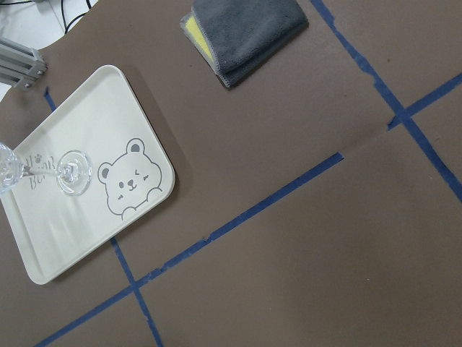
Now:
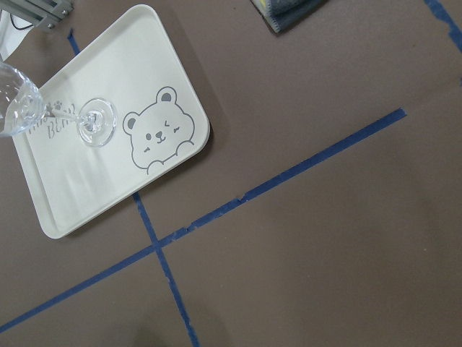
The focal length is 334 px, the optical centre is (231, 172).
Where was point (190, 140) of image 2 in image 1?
[159, 187]
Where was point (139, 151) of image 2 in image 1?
[114, 198]
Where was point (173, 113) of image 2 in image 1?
[142, 162]
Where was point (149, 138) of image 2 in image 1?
[121, 186]
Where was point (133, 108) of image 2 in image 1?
[106, 159]
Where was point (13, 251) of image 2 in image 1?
[3, 297]
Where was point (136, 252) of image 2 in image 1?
[116, 294]
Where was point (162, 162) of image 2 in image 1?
[135, 208]
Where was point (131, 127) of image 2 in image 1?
[105, 176]
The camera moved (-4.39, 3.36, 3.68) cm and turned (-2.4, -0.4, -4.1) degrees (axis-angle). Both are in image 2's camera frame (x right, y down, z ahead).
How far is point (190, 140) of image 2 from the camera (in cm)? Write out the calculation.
Match in image 1: (159, 187)
Lens distortion: small
Corrected for the turn = (159, 187) rotated by (2.4, 0.4, 4.1) degrees = (161, 168)
Disparity in x = 161 − 190 = -29 px
Pixels from centre = 161 − 231 = -70 px
Depth = (focal length × move right − pixels from centre × move ahead) / disparity = (334 × (-4.39) − (-70) × 3.68) / (-29) = (-1466.26 − (-257.6)) / (-29) = -1208.66 / (-29) = 41.7 cm
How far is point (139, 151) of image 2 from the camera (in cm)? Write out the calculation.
Match in image 1: (114, 198)
Lens distortion: small
Corrected for the turn = (114, 198) rotated by (2.4, 0.4, 4.1) degrees = (116, 176)
Disparity in y = 176 − 151 = 25 px
Pixels from centre = 176 − 172 = 4 px
Depth = (focal length × move down − pixels from centre × move ahead) / disparity = (334 × 3.36 − 4 × 3.68) / 25 = (1122.24 − 14.72) / 25 = 1107.52 / 25 = 44.3 cm
